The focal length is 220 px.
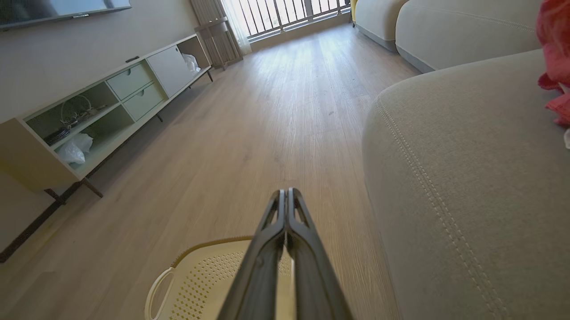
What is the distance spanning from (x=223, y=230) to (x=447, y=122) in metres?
0.673

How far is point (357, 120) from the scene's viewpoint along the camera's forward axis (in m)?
1.006

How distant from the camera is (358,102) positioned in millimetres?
1135

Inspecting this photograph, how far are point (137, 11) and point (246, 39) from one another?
149.3 centimetres

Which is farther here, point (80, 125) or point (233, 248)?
point (80, 125)

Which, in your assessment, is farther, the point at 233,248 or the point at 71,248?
the point at 71,248

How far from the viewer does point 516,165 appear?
201 mm

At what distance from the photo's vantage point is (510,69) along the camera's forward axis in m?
0.319

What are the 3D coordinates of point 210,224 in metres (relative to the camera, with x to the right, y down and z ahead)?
(-0.254, 0.229, 0.770)

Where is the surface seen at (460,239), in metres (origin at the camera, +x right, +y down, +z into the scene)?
(0.159, 0.073, 0.194)

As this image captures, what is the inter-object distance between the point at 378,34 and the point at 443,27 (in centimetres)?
86.0

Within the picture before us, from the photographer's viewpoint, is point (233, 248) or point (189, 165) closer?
point (233, 248)

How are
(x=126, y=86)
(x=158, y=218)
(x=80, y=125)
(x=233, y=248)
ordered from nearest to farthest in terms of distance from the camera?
(x=233, y=248) < (x=158, y=218) < (x=80, y=125) < (x=126, y=86)

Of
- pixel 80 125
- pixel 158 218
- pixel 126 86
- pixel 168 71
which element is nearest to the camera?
pixel 158 218

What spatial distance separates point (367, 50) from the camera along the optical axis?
173.3 centimetres

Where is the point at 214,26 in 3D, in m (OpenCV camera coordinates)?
(-0.848, -1.626, 2.674)

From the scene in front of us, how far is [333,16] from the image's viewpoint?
2.985m

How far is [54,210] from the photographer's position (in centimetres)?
118.7

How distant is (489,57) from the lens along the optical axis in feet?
2.056

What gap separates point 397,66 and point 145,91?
1.660 meters

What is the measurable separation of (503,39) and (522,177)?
2.099ft

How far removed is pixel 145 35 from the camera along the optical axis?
2026 millimetres

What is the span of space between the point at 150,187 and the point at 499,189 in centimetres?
124.7
